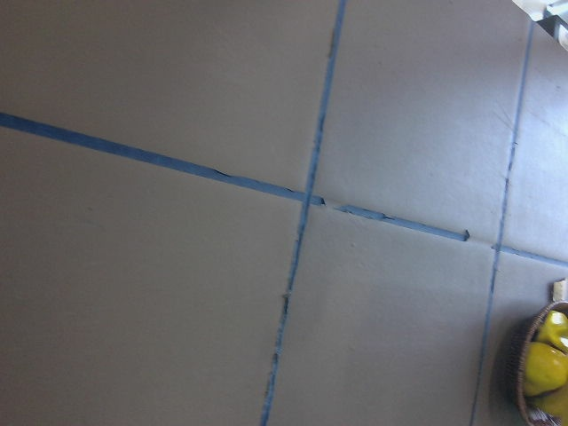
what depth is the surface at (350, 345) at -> I'd say 493 millimetres.
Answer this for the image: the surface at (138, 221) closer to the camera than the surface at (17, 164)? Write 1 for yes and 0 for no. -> 0
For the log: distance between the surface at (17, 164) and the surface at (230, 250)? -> About 189 millimetres.
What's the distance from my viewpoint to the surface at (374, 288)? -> Somewhere near 512 millimetres.
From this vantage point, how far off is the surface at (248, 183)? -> Around 411 millimetres.
